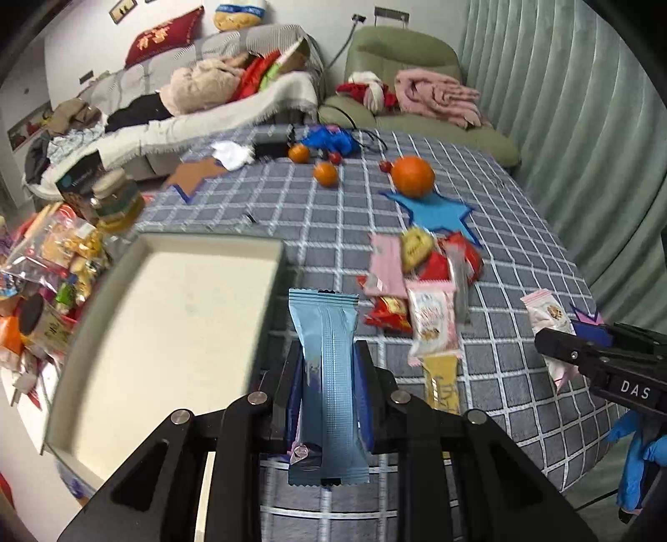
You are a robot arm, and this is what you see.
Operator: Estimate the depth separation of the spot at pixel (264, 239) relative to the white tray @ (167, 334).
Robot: About 4.5cm.
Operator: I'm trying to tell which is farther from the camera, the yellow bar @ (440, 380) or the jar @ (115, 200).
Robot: The farther one is the jar.
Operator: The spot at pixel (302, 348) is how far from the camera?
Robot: The spot at pixel (302, 348) sits about 11.4cm away.
